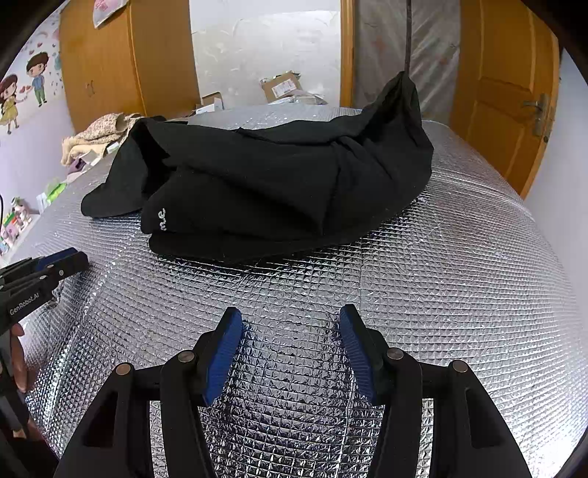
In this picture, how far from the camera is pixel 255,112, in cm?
45.2
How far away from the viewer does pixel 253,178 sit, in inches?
5.3
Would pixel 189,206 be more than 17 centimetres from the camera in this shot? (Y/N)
N
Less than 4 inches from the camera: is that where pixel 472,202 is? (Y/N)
N
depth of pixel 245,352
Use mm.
110
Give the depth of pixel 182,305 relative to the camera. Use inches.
5.1
